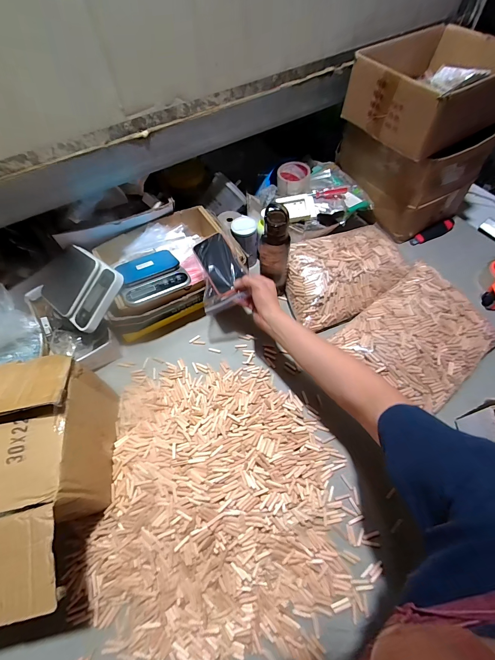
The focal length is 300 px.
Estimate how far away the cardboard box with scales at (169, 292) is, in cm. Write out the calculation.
Edges: (107, 315), (245, 256)
Real size ≈ 37.8 cm
Size in the image = √((245 - 107)² + (315 - 256)²) = 150 px
Distance = focal length × real size / size in the image = 300 × 37.8 / 150 = 75.6 cm
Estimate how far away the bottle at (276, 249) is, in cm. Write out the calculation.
Edges: (285, 207), (277, 294)
Real size ≈ 20.0 cm
Size in the image = √((285 - 277)² + (294 - 207)²) = 87 px
Distance = focal length × real size / size in the image = 300 × 20.0 / 87 = 69.0 cm
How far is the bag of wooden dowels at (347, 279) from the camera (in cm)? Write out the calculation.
Edges: (288, 304), (408, 264)
Real size ≈ 31.8 cm
Size in the image = √((408 - 288)² + (304 - 264)²) = 126 px
Distance = focal length × real size / size in the image = 300 × 31.8 / 126 = 75.7 cm
